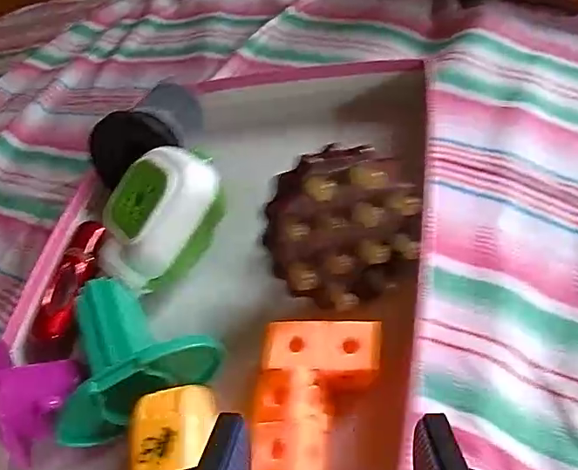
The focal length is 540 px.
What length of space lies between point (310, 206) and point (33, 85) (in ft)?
1.46

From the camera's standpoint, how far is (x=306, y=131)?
30.5 cm

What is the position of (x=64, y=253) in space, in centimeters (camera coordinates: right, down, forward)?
(-11.8, 0.8, 26.5)

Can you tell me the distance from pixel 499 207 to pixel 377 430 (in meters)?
0.12

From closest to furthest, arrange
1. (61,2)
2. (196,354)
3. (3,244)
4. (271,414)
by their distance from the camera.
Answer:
(271,414)
(196,354)
(3,244)
(61,2)

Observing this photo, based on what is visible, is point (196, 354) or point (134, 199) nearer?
point (196, 354)

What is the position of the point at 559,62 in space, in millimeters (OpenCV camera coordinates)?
(168, -114, 297)

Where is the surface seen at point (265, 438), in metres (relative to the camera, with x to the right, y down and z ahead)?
(-0.009, 0.068, 0.172)

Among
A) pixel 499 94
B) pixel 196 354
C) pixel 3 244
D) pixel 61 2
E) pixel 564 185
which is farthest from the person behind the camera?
pixel 61 2

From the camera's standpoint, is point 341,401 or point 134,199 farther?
point 134,199

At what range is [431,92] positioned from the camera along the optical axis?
0.825ft

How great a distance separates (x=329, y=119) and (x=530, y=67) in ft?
0.43

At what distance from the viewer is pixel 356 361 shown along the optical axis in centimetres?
18.1

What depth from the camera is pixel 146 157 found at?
24.5 cm

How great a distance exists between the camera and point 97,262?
10.16 inches

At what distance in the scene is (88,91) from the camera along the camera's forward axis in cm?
44.0

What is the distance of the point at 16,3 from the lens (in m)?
0.99

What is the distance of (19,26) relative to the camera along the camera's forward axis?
0.70 meters

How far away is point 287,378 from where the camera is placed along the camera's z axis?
183 millimetres

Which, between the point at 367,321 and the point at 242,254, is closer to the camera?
the point at 367,321

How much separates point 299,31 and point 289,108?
115mm

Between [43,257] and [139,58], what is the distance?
25.7 cm

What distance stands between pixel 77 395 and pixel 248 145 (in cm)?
17.8
